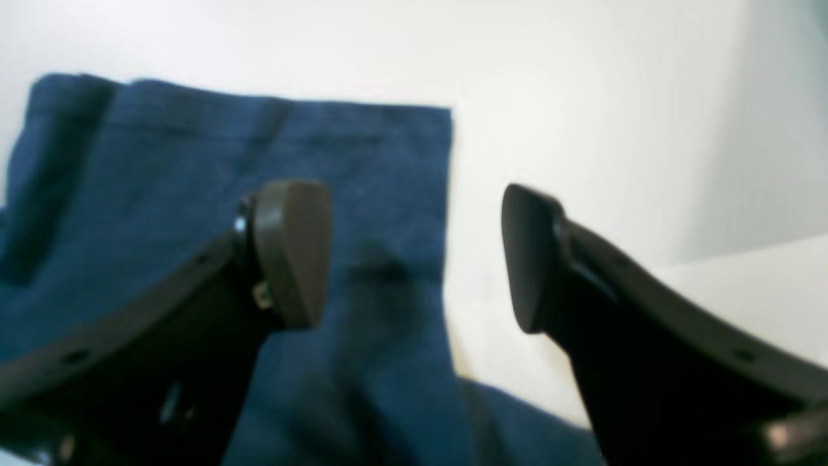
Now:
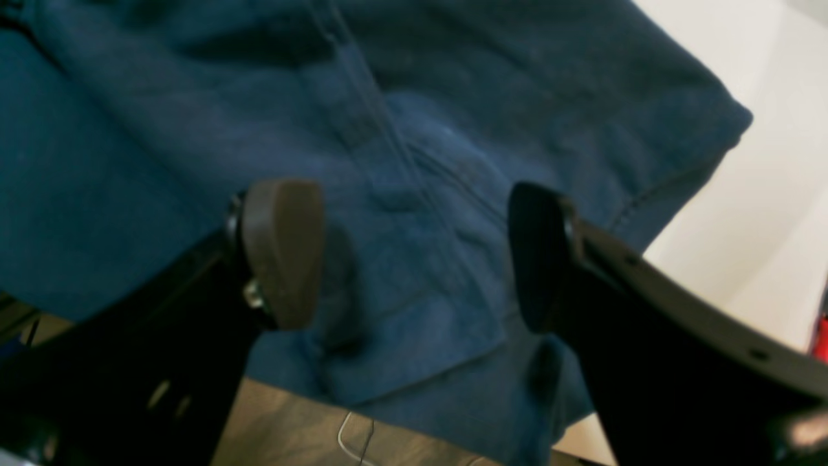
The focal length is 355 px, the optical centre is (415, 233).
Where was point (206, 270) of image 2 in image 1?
on the gripper
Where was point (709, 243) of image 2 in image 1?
out of view
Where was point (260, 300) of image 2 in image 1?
on the gripper
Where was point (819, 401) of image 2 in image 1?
on the gripper
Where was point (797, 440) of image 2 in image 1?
on the gripper
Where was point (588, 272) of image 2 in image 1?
on the gripper
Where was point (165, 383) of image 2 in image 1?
on the gripper
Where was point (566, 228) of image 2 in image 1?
on the gripper
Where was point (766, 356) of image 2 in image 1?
on the gripper
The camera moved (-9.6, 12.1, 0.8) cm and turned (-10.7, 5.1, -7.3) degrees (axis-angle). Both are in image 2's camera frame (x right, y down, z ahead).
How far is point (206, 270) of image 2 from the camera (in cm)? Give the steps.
In image 1: it moves with the camera, so can't triangulate
Estimated depth ≈ 6.7 cm
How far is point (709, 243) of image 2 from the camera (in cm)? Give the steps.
In image 1: out of view, so can't triangulate
Estimated depth ≈ 19.3 cm
